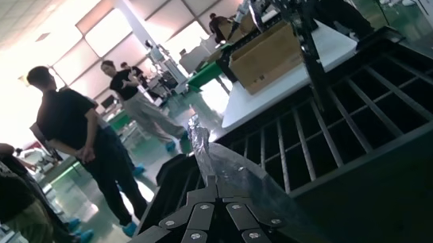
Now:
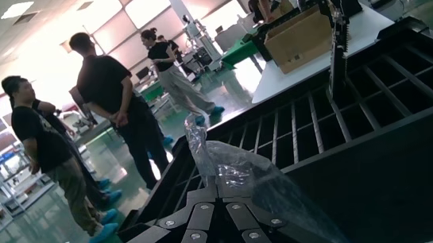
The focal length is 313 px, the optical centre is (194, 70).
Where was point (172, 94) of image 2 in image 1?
[140, 122]
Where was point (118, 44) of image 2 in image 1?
[81, 74]
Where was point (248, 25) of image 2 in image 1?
[211, 46]
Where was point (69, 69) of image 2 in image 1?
[28, 105]
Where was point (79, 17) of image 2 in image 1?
[37, 48]
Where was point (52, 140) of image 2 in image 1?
[10, 186]
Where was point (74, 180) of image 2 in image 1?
[38, 227]
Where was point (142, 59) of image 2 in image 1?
[106, 87]
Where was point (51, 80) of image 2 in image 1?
[9, 118]
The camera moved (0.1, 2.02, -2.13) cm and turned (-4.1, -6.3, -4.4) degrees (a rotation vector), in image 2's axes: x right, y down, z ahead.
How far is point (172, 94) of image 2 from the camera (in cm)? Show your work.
In image 1: (140, 122)
Lens distortion: small
Corrected for the turn = (140, 122) rotated by (4.1, 6.3, 4.4) degrees = (172, 96)
Shift in y = 96 - 94 = 2 px, too small to triangulate
Depth ≈ 411.5 cm
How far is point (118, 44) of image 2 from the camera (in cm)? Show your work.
In image 1: (81, 74)
Lens distortion: small
Corrected for the turn = (81, 74) rotated by (4.1, 6.3, 4.4) degrees = (119, 45)
Shift in x = 119 - 118 = 1 px, too small to triangulate
Depth ≈ 768.6 cm
